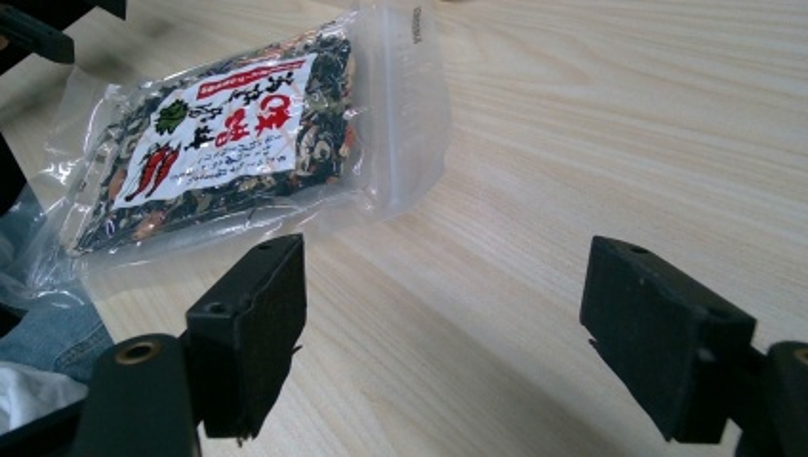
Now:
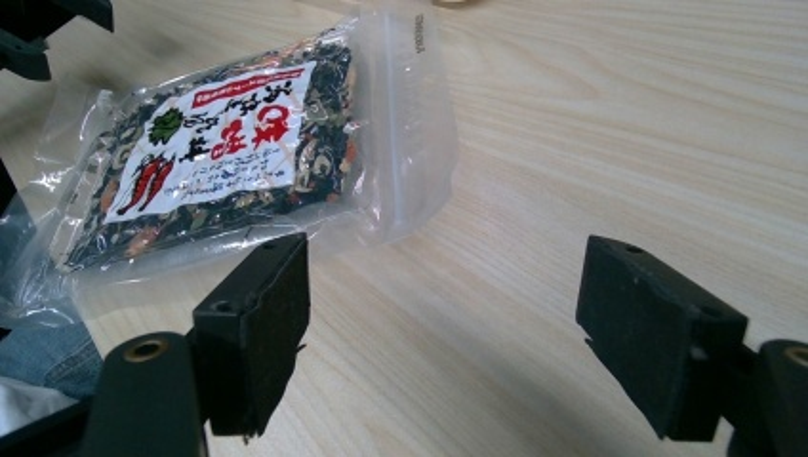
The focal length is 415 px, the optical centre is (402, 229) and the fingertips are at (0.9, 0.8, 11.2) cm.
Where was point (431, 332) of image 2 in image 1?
[427, 305]
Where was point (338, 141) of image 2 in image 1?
[337, 128]
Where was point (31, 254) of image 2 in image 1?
[42, 239]
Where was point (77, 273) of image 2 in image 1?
[86, 256]
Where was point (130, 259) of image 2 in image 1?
[137, 242]
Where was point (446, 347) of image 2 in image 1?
[440, 318]
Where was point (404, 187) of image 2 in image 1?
[400, 169]
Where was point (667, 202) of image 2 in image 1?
[654, 179]
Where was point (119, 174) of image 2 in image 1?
[126, 163]
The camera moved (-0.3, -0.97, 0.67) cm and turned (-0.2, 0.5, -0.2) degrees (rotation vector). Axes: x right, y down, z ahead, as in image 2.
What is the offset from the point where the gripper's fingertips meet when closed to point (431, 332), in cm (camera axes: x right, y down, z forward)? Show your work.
Match in image 1: (427, 305)
Lens distortion: small
Corrected for the turn = (427, 305) rotated by (0.2, -0.5, 0.2) degrees = (423, 304)
Parallax in y = 304 − 332 = -28 px
Pixels from centre = 304 − 229 = 75 px
Depth = (focal length × move down − pixels from centre × move ahead) ÷ parallax = (415 × (-0.97) − 75 × 0.67) ÷ (-28) = (-402.55 − 50.25) ÷ (-28) = -452.8 ÷ (-28) = 16.2 cm
Right of the camera = (x − centre x) × depth ÷ focal length = (431 − 402) × 16.2 ÷ 415 = 1.1 cm
Down from the camera = (y − centre y) × depth ÷ focal length = (332 − 229) × 16.2 ÷ 415 = 4.0 cm
Offset = (right, down, depth) − fingertips = (1.1, 4.0, 16.2) − (0.9, 0.8, 11.2) = (0.2, 3.2, 5.0) cm
Is that point where the fingertips would close? no
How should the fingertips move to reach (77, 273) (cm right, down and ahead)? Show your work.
Match in image 1: (86, 256)
Lens distortion: small
Corrected for the turn = (86, 256) rotated by (0.2, -0.5, 0.2) degrees = (80, 254)
Parallax in y = 254 − 273 = -19 px
Pixels from centre = 254 − 229 = 25 px
Depth = (focal length × move down − pixels from centre × move ahead) ÷ parallax = (415 × (-0.97) − 25 × 0.67) ÷ (-19) = (-402.55 − 16.75) ÷ (-19) = -419.3 ÷ (-19) = 22.1 cm
Right of the camera ≈ -17.5 cm
Down from the camera ≈ 2.3 cm
Offset = (right, down, depth) − fingertips = (-17.5, 2.3, 22.1) − (0.9, 0.8, 11.2) = (-18.4, 1.5, 10.9) cm
Is that point where the fingertips would close? no
